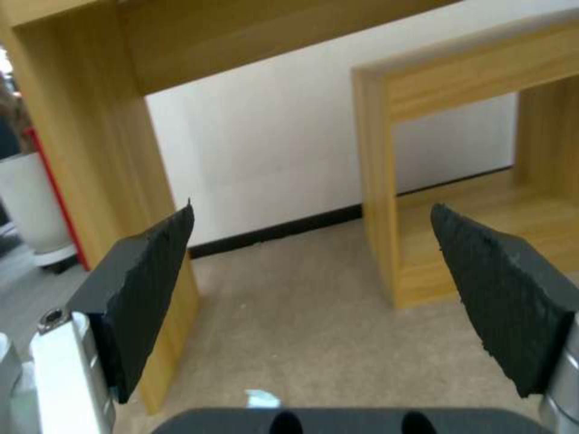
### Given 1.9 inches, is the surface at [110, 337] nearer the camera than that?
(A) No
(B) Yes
A

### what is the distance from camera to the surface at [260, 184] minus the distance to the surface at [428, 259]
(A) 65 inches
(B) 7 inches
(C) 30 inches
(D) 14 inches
D

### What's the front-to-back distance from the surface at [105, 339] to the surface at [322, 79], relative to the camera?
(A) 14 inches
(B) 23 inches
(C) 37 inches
C

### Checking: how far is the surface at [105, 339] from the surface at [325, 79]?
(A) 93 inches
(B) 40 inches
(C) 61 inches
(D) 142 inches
B

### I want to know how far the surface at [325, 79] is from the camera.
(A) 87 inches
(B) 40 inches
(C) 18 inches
B

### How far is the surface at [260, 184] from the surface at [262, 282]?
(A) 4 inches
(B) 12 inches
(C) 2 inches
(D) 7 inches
B

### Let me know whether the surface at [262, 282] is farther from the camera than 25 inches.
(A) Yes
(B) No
A

